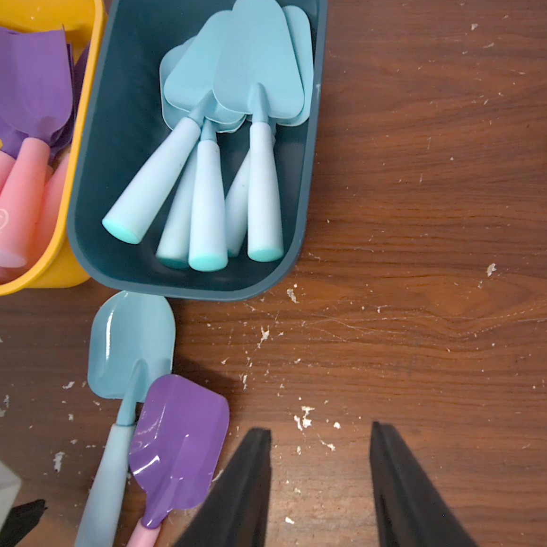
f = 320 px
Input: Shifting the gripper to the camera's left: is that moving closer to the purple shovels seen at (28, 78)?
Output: Yes.
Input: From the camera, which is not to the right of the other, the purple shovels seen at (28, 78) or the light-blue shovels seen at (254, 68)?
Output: The purple shovels.
